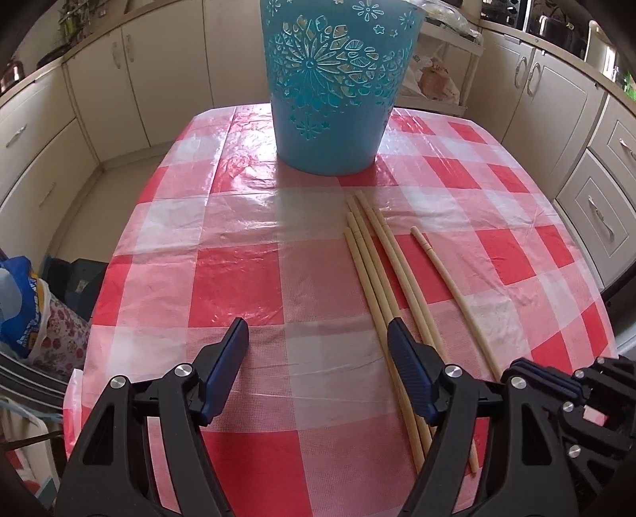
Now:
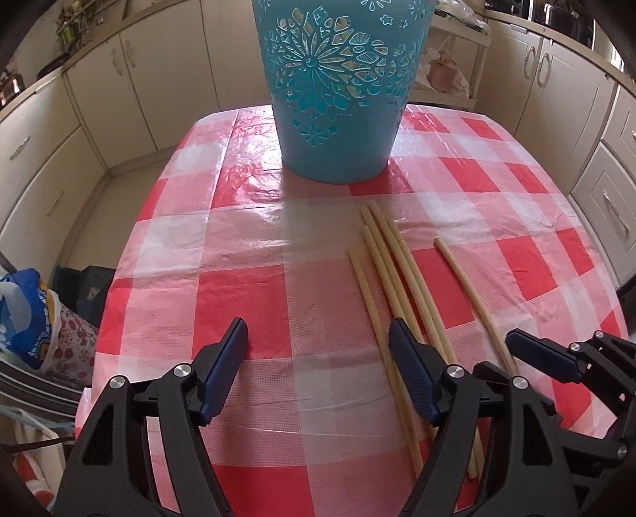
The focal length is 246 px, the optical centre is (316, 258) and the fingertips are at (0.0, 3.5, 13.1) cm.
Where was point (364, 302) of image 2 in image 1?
[352, 277]
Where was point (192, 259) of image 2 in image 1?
[191, 237]
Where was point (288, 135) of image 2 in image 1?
[284, 129]
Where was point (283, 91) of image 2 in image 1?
[282, 89]
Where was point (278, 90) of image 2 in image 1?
[278, 88]
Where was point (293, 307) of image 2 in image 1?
[286, 280]
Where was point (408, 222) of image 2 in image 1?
[392, 210]
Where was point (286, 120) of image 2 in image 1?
[283, 115]
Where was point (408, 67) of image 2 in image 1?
[397, 71]
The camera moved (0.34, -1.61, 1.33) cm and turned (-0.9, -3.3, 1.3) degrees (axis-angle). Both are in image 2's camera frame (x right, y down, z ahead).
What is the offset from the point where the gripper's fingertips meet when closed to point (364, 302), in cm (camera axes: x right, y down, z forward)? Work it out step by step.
In image 1: (352, 277)
Lens distortion: small
Corrected for the turn = (352, 277) rotated by (0.9, 3.3, -1.3) degrees = (367, 272)
Shift in y = 272 - 302 = -30 px
Pixels from centre = 272 - 258 = 14 px
Depth = (focal length * move down - pixels from centre * move ahead) / shift = (246 * (-1.61) - 14 * 1.33) / (-30) = (-396.06 - 18.62) / (-30) = -414.68 / (-30) = 13.8 cm
Right of the camera = (x - centre x) * depth / focal length = (364 - 316) * 13.8 / 246 = 2.7 cm
Down from the camera = (y - centre y) * depth / focal length = (302 - 258) * 13.8 / 246 = 2.5 cm
From the fingertips = (right, down, depth) - fingertips = (2.7, 2.5, 13.8) - (0.0, 3.5, 13.1) = (2.7, -1.0, 0.7) cm
Between the fingers? maybe
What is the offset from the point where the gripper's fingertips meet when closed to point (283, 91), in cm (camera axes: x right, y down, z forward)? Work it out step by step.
In image 1: (282, 89)
Lens distortion: too large to triangulate
Depth ≈ 13.6 cm
Right of the camera ≈ -2.2 cm
Down from the camera ≈ -11.2 cm
From the fingertips = (right, down, depth) - fingertips = (-2.2, -11.2, 13.6) - (0.0, 3.5, 13.1) = (-2.2, -14.7, 0.5) cm
Between the fingers? no
